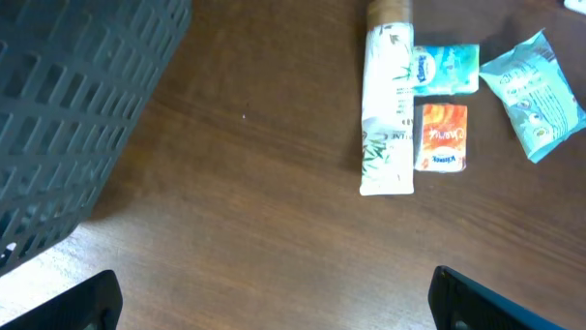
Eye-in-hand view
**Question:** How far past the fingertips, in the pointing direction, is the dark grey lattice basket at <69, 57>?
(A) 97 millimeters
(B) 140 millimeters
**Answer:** (B) 140 millimeters

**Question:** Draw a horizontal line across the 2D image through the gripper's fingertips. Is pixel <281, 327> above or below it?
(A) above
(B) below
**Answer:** (B) below

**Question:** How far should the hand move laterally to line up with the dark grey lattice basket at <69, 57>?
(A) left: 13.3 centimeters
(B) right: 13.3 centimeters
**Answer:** (A) left: 13.3 centimeters

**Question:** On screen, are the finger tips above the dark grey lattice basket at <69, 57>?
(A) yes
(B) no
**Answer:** (B) no

